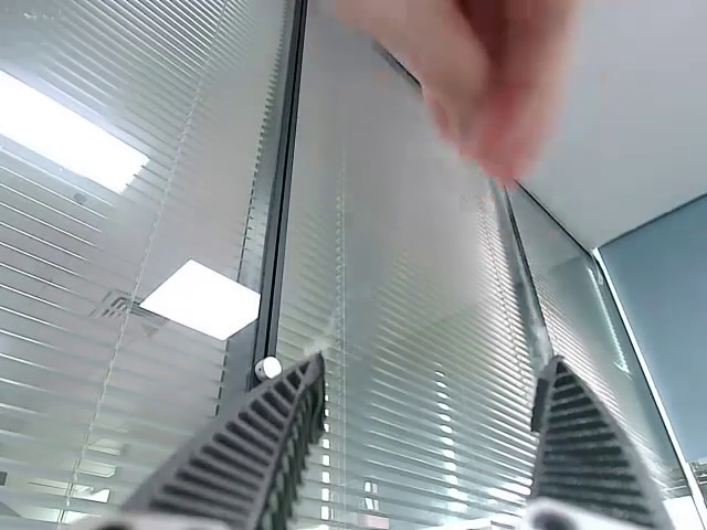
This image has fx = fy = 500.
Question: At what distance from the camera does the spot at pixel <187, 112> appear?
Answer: It's roughly 68.1 cm from the lens.

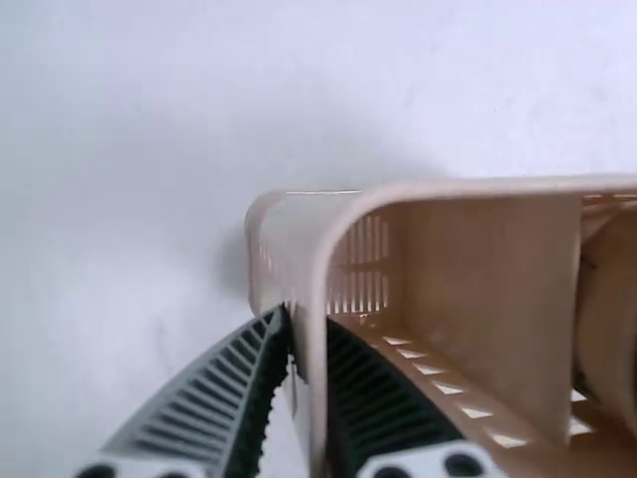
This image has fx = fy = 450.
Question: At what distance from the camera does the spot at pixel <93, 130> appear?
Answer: It's roughly 27.3 cm from the lens.

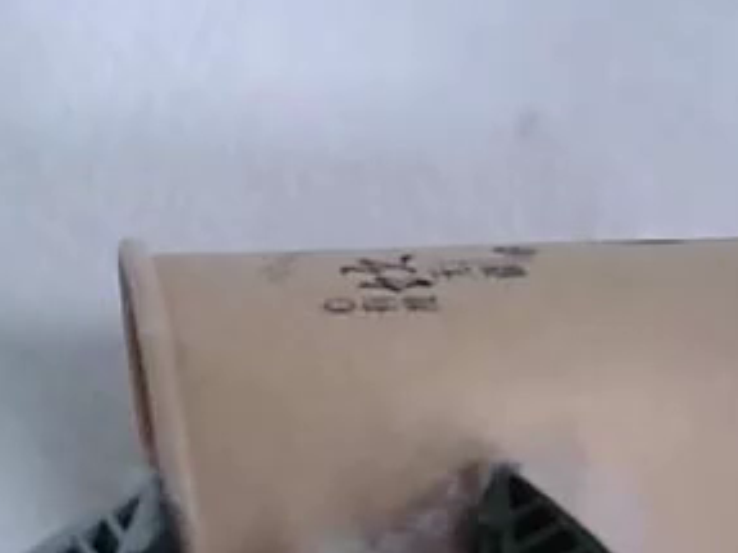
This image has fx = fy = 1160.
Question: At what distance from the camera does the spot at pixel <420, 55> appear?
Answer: It's roughly 17.4 cm from the lens.

